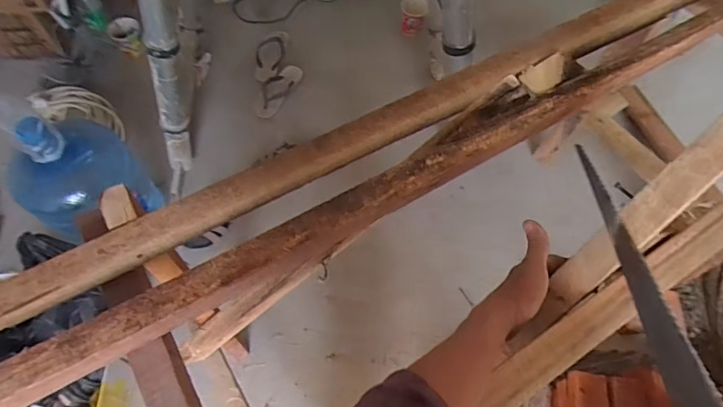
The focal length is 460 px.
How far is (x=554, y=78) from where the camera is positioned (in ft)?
2.000

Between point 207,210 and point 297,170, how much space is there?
11.2 cm

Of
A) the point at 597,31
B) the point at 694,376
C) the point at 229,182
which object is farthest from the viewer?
the point at 597,31

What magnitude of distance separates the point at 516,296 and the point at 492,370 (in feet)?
0.265

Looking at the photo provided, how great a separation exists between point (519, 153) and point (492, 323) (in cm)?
115.0

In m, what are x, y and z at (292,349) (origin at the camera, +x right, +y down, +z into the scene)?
(-0.185, 0.394, 1.237)

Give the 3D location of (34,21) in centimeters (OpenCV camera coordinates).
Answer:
(-120.0, -66.8, 168.4)

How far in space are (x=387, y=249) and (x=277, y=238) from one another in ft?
2.751

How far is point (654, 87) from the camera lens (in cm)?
166.8

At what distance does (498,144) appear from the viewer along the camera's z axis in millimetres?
568

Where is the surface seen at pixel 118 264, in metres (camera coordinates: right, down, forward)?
(-0.262, 0.066, 0.495)

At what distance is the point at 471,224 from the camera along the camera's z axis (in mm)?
1450

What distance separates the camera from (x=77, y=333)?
433 millimetres

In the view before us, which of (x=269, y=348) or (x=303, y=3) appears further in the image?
(x=303, y=3)

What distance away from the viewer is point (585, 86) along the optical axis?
60.4 centimetres

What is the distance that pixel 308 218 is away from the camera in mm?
510

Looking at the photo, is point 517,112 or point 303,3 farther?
point 303,3

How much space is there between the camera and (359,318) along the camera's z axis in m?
1.283

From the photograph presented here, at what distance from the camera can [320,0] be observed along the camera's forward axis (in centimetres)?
180.7

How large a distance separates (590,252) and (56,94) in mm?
1780

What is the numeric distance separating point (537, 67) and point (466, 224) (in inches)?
34.76

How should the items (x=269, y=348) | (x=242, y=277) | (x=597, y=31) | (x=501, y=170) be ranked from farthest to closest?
(x=501, y=170) > (x=269, y=348) > (x=597, y=31) > (x=242, y=277)

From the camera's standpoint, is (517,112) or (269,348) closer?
(517,112)
